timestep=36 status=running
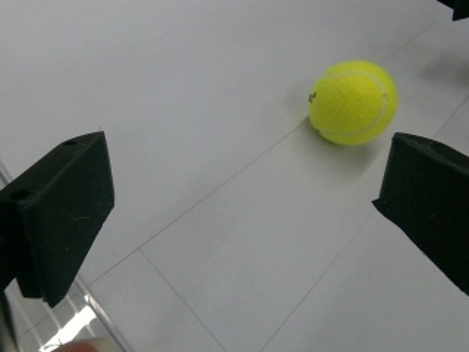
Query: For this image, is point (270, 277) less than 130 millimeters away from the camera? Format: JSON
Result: {"answer": false}
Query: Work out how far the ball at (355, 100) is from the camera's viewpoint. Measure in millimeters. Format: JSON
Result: {"answer_mm": 231}
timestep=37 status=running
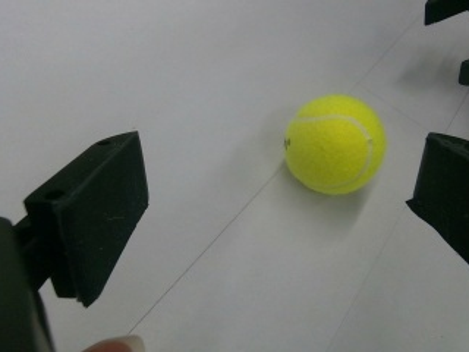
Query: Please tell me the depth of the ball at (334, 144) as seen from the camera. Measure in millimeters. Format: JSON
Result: {"answer_mm": 183}
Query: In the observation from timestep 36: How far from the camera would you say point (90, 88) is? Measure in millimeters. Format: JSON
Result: {"answer_mm": 256}
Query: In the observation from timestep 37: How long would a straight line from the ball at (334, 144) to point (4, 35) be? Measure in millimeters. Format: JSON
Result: {"answer_mm": 277}
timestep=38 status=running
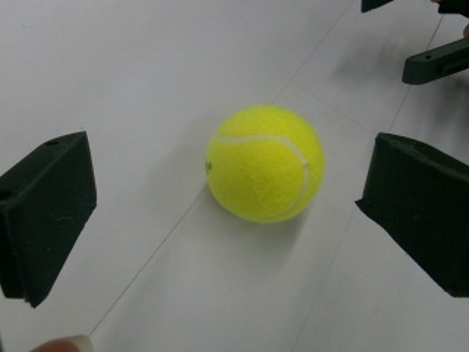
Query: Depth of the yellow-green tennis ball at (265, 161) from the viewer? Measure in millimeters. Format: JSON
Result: {"answer_mm": 155}
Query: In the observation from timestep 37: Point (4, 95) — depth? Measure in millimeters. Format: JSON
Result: {"answer_mm": 242}
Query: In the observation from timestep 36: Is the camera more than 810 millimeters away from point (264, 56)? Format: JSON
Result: {"answer": false}
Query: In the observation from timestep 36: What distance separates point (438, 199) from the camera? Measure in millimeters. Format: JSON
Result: {"answer_mm": 77}
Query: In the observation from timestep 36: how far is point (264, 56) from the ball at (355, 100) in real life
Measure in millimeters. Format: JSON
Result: {"answer_mm": 129}
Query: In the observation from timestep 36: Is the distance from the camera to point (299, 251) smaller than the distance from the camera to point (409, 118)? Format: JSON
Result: {"answer": true}
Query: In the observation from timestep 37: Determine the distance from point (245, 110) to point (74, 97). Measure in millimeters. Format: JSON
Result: {"answer_mm": 130}
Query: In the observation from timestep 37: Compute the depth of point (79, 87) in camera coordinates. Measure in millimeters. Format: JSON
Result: {"answer_mm": 253}
